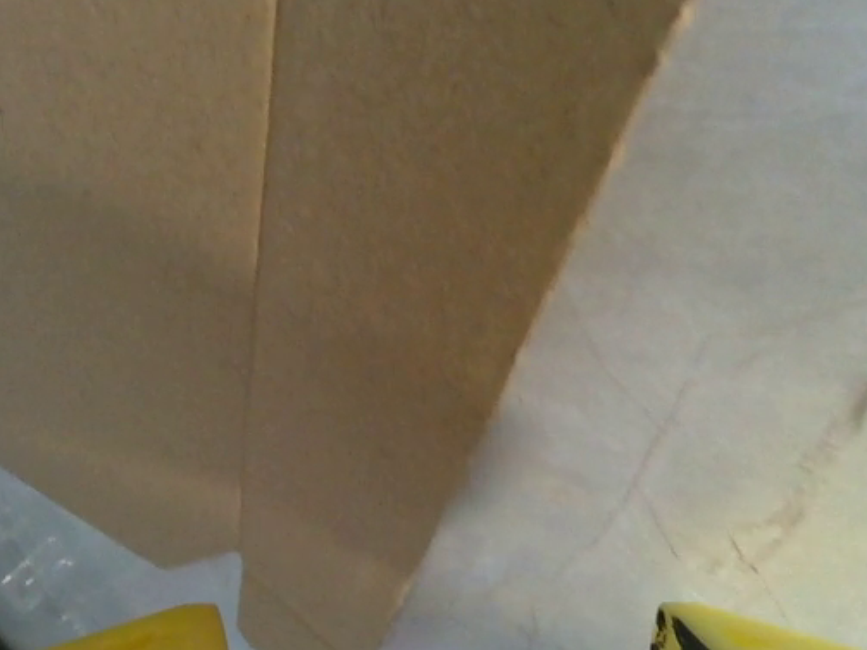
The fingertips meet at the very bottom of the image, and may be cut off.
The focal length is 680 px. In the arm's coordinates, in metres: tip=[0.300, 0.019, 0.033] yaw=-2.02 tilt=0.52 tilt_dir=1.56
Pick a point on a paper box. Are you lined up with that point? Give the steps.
Paper box: at (230, 228)
Spot straight below the gripper: (501, 522)
Error right in the picture ≈ -0.043 m
Error up in the picture ≈ 0.044 m
Picture right, in the arm's axes = (cos(yaw), sin(yaw)) = (cos(-2.02), sin(-2.02)) = (-0.434, -0.901)
Picture up, in the arm's axes = (-sin(yaw), cos(yaw)) = (0.901, -0.434)
Move = error right × picture right + error up × picture up = -0.043 × (-0.434, -0.901) + 0.044 × (0.901, -0.434) = (0.058, 0.020) m
New position = tip + move = (0.300, 0.019) + (0.058, 0.020) = (0.358, 0.039) m
Distance to move = √(0.058² + 0.020²) = 0.061 m
Lined up (within 0.02 m)? 0.061 ≥ 0.02, so no
